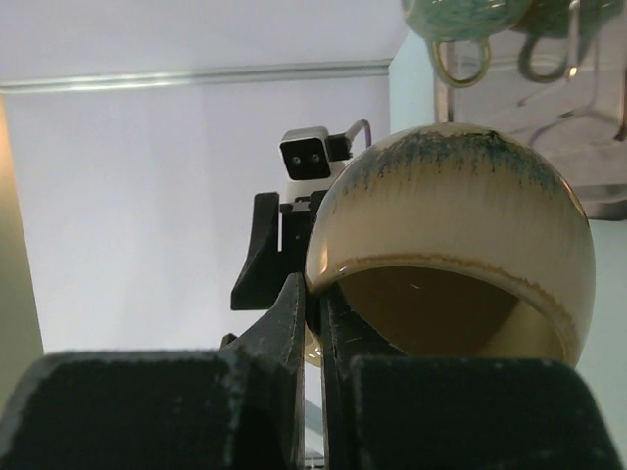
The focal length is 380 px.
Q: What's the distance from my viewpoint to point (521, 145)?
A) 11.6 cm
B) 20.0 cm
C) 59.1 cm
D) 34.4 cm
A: A
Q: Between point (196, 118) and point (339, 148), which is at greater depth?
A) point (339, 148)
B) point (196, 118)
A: B
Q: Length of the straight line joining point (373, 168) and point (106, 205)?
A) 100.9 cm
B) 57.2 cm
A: A
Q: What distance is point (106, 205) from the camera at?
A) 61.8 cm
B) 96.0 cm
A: B
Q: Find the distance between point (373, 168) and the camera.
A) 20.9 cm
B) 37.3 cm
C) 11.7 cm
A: C
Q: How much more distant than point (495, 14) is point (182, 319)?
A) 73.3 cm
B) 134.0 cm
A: A
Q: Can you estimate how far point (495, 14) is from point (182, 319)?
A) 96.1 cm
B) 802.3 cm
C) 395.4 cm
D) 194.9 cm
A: A
